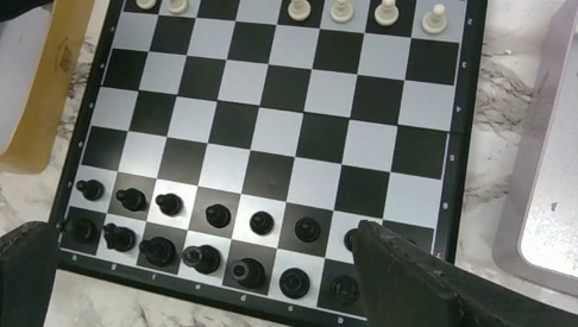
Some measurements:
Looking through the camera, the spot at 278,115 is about 367 millimetres away.
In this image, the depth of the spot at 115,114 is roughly 380 millimetres.
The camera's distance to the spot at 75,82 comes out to 409 millimetres.
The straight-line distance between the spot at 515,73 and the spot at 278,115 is 164 millimetres.
